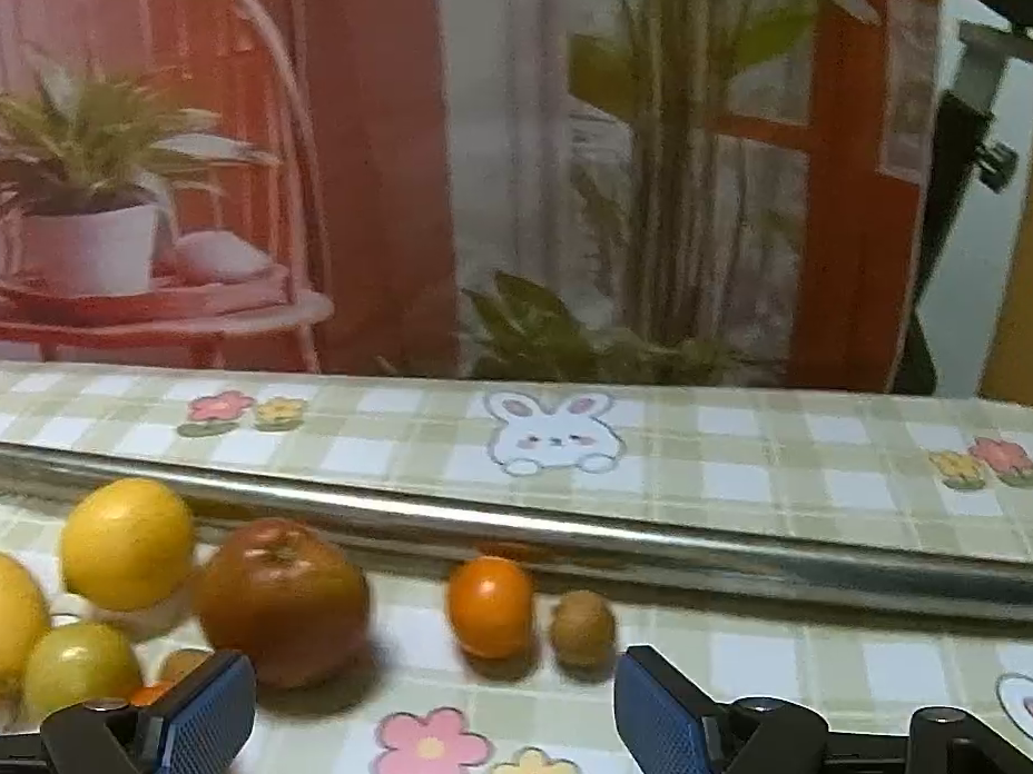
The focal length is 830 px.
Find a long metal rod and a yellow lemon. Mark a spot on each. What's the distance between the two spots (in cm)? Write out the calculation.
Long metal rod: at (557, 542), depth ≈ 34.2 cm
Yellow lemon: at (129, 536), depth ≈ 33.2 cm
Offset across the image ≈ 17.9 cm
Depth offset = 34.2 - 33.2 = 1.0 cm
Distance = sqrt(offset across the image^2 + depth offset^2) = sqrt(17.9^2 + 1.0^2) = 17.9 cm
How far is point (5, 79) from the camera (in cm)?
60.7
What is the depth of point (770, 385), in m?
0.67
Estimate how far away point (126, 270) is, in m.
0.71
